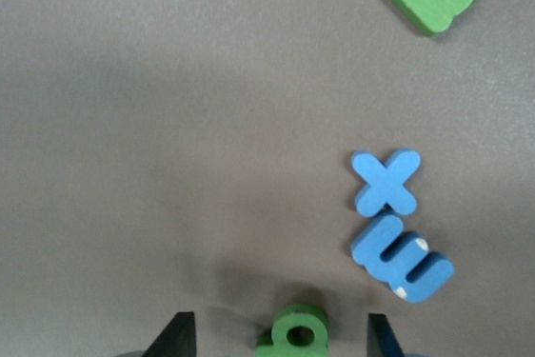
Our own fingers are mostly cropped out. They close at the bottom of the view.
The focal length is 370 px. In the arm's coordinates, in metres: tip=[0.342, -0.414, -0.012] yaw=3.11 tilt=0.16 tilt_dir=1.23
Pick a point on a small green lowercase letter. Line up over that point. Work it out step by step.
Small green lowercase letter: pixel (295, 335)
Going straight down, the gripper lands at: (280, 340)
Offset right in the picture ~ 0.007 m
Offset up in the picture ~ 0.003 m
Picture right, in the arm's axes = (cos(yaw), sin(yaw)) = (cos(3.11), sin(3.11)) = (-1.000, 0.032)
Picture up, in the arm's axes = (-sin(yaw), cos(yaw)) = (-0.032, -1.000)
Move = offset right * picture right + offset up * picture up = 0.007 * (-1.000, 0.032) + 0.003 * (-0.032, -1.000) = (-0.007, -0.003) m
New position = tip + move = (0.342, -0.414) + (-0.007, -0.003) = (0.335, -0.417) m
Distance to move = sqrt((-0.007)**2 + (-0.003)**2) = 0.008 m
Lined up already (within 0.02 m)? 0.008 < 0.02, so yes
